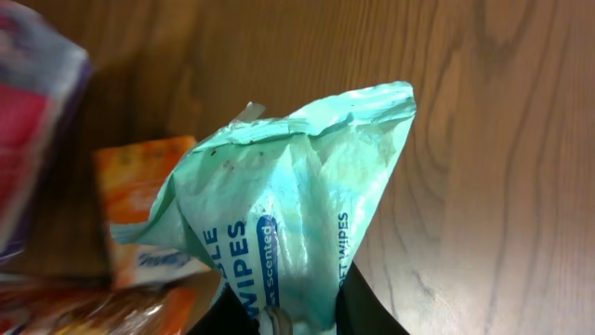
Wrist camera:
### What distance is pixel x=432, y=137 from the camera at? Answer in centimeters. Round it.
23 cm

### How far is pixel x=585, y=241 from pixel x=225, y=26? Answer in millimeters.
320 mm

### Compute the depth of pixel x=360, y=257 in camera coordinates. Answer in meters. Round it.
0.21 m

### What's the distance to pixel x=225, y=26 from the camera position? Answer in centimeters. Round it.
22 cm

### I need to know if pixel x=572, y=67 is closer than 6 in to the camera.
nope

